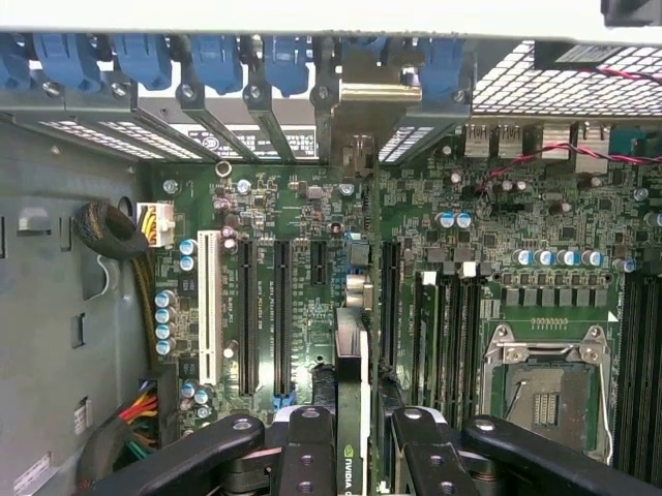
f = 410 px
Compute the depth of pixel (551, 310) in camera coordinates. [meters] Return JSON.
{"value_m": 0.237}
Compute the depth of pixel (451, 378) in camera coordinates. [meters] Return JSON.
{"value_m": 0.239}
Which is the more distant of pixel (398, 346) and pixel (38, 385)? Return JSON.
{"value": "pixel (398, 346)"}
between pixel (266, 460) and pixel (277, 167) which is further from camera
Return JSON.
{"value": "pixel (277, 167)"}
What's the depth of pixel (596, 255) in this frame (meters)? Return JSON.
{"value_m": 0.228}
